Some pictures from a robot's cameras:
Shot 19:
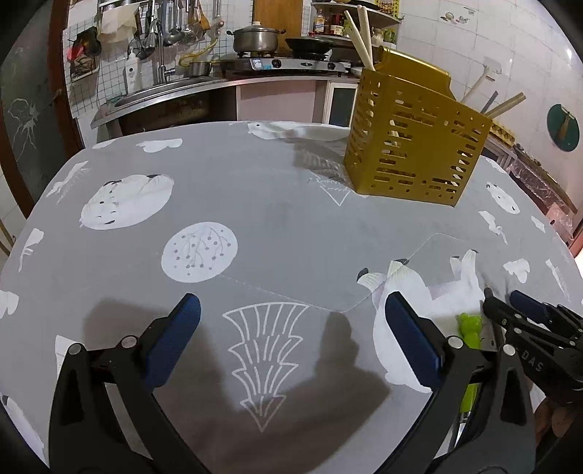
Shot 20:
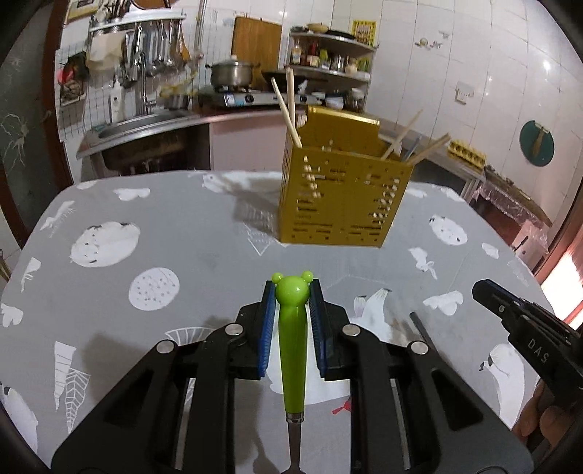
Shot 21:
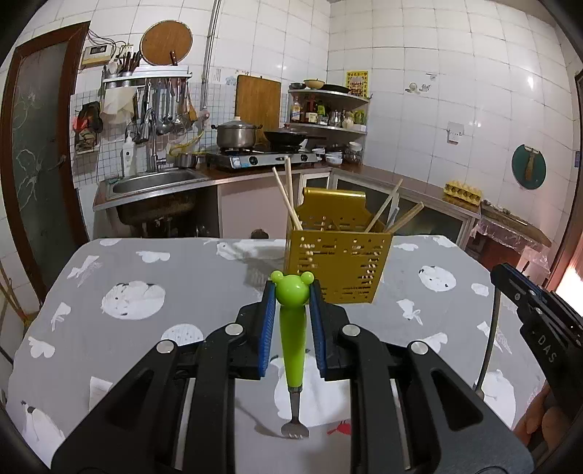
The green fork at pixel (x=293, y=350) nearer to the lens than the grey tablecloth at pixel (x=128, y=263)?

Yes

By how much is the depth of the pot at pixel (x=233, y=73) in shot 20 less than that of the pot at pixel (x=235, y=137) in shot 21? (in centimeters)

24.2 centimetres

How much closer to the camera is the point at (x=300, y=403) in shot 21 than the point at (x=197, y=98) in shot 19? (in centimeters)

59.4 centimetres

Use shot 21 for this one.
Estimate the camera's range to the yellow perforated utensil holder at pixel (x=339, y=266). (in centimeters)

32.2 centimetres

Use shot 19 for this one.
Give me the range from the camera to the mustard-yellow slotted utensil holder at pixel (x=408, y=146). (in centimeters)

19.2 centimetres

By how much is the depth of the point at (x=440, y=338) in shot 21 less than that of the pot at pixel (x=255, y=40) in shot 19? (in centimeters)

56.2 centimetres

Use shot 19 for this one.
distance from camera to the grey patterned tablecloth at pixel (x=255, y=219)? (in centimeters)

19.1 centimetres

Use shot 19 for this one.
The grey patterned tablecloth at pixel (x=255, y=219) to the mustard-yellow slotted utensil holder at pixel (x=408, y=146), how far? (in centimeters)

16.5 centimetres

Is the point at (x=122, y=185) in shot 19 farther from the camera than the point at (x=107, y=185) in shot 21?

No

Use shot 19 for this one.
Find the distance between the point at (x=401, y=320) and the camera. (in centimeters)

9.2 centimetres

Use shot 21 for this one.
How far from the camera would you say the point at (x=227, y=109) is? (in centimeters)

145.6 centimetres

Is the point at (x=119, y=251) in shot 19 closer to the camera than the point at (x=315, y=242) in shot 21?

Yes

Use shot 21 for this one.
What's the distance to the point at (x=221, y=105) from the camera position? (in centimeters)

140.7 centimetres

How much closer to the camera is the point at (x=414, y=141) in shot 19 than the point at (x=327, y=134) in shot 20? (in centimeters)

9.4 centimetres

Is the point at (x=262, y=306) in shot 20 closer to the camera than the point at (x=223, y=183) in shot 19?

Yes

